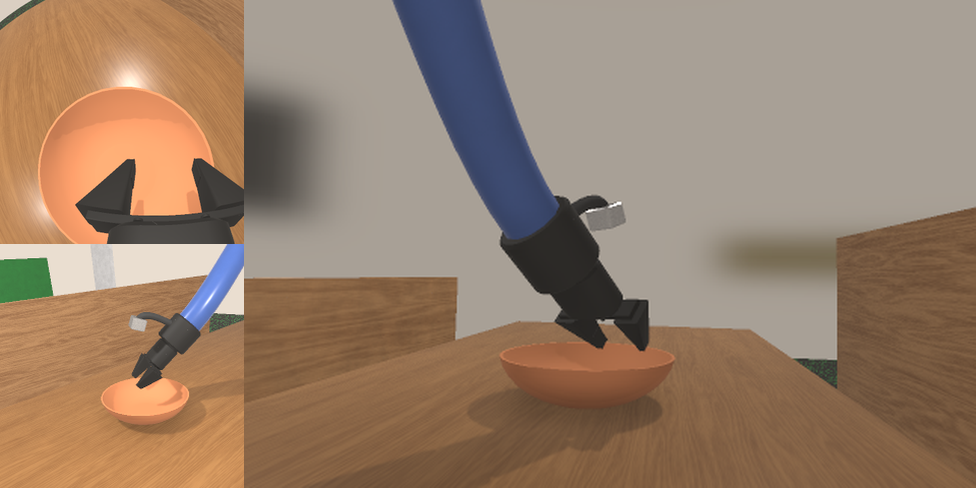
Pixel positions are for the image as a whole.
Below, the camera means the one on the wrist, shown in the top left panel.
Find the distance between the point at (112, 109) and the bowl @ (113, 140). In centimeters, please.
Answer: roughly 3.9 centimetres
How far apart are the point at (118, 147) and the point at (190, 21) in real space, point to point, in centimeters?
Answer: It comes to 32.8 centimetres.
What's the camera depth reading for the point at (106, 143), in centimeters?
Answer: I'd estimate 18.4 centimetres.
How far is the point at (150, 62) to the point at (106, 143), in centimeters?
Answer: 15.1 centimetres or so.
In the actual world, the point at (143, 98) is how far from the point at (105, 150), in centimeters?
Answer: About 8.0 centimetres, straight-line.
